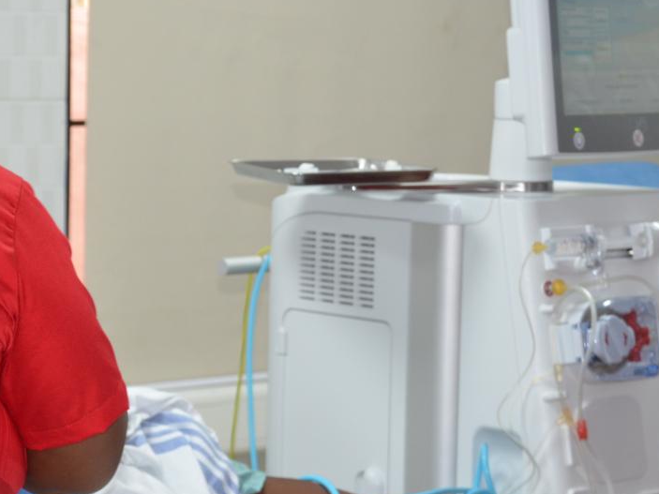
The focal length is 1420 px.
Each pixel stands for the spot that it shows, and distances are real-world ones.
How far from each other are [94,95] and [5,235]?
7.18 ft

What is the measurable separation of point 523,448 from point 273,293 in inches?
22.2

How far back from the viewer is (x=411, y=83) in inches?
150

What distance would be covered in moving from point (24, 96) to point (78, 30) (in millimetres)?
538

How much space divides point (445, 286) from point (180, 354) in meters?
1.39

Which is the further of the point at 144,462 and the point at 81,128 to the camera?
the point at 81,128

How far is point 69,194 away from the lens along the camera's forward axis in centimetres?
328

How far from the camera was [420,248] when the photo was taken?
2284mm

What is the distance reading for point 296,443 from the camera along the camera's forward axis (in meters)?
2.50

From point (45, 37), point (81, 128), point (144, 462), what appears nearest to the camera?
point (144, 462)

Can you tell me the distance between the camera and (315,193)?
2452mm

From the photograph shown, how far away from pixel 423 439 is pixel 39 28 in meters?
1.12

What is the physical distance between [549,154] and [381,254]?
0.32 meters

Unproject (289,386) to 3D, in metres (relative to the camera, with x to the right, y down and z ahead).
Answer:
(-0.07, 0.24, 2.49)

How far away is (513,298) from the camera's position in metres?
2.22

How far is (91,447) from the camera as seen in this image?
1268 millimetres

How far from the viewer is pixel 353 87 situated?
3715 millimetres

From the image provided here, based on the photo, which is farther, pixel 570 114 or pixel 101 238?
pixel 101 238

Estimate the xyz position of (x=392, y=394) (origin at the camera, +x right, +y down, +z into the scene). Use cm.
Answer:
(10, 24, 233)

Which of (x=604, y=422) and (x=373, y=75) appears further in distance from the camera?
(x=373, y=75)

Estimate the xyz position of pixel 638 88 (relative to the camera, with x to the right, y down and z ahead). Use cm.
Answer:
(49, -25, 233)

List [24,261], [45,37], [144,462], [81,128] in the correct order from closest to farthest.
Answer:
[24,261] → [144,462] → [45,37] → [81,128]

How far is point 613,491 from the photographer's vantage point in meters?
2.29
